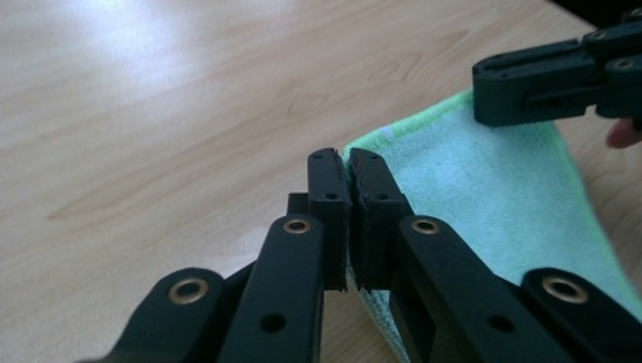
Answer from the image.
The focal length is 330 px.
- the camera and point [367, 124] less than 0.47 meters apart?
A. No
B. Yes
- B
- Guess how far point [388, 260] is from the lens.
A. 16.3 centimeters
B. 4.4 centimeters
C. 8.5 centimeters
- C
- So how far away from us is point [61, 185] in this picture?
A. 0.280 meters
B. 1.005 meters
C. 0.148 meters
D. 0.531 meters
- C
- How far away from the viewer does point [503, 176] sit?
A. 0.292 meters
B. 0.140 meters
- B
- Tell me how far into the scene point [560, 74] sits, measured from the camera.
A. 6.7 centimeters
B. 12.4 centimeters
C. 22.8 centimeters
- B
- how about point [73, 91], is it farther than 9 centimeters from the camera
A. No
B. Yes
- B
